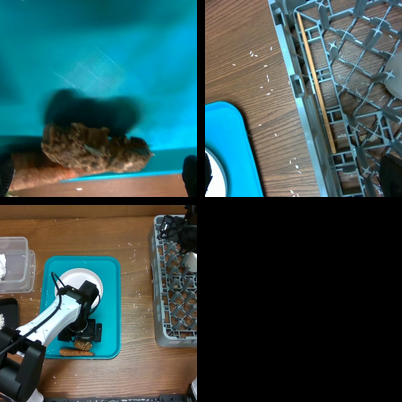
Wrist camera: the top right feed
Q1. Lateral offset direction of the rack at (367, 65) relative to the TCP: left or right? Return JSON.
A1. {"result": "right"}

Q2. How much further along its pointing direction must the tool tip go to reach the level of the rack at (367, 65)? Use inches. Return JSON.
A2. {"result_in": 8.3}

